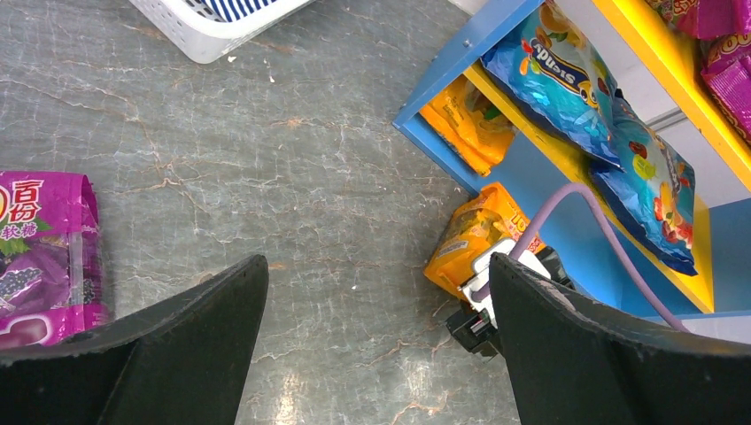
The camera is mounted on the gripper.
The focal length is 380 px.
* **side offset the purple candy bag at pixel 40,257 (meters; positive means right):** -0.221
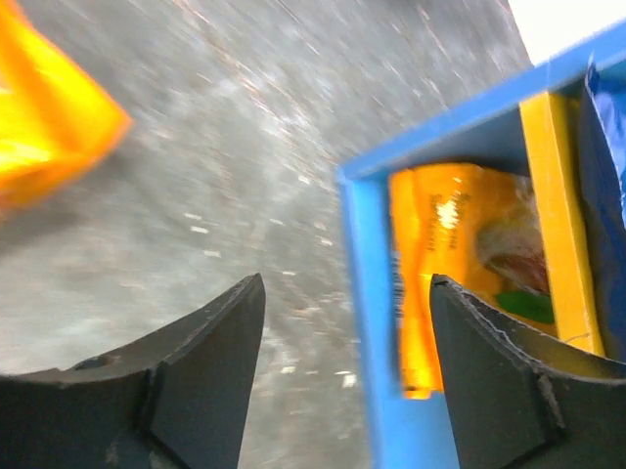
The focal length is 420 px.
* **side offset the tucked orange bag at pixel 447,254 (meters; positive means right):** 0.054
